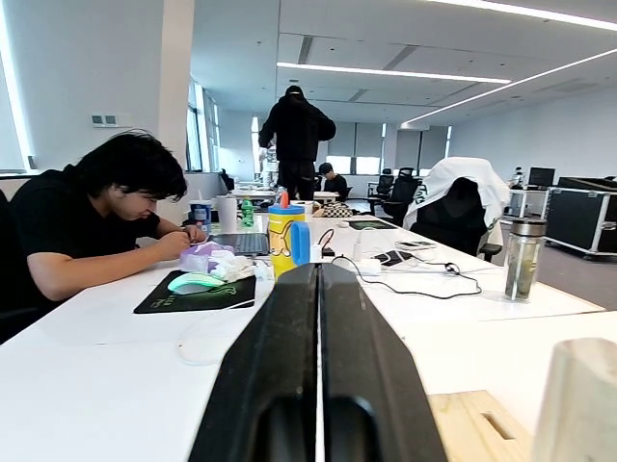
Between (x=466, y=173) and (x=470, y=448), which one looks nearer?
(x=470, y=448)

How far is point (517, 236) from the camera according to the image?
647 mm

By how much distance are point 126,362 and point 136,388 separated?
2.81 inches

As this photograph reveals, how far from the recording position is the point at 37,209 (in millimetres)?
741

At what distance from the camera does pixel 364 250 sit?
106.0 centimetres

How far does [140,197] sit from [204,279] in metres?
0.41

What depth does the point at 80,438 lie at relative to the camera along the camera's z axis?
0.31 meters

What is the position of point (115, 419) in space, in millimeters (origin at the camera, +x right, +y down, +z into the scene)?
(-230, 192, 336)

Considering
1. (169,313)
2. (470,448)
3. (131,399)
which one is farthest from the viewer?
(169,313)

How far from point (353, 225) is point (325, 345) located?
5.004 ft

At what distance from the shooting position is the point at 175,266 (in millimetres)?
884

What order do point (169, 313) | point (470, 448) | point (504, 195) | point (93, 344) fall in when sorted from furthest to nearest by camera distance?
1. point (504, 195)
2. point (169, 313)
3. point (93, 344)
4. point (470, 448)

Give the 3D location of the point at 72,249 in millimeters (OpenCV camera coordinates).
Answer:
(-618, -7, 747)

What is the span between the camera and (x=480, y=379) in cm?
41.3

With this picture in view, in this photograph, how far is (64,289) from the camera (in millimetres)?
687

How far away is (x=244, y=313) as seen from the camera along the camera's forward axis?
60.0 centimetres

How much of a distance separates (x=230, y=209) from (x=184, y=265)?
0.59 meters

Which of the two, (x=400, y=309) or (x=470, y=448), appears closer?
(x=470, y=448)

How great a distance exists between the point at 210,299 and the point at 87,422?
0.34 metres

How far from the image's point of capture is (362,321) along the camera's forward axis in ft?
0.22

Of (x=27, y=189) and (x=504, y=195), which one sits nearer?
(x=27, y=189)

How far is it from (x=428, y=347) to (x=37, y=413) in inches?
21.19

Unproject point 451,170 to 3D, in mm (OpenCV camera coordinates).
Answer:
(838, -501, 1792)
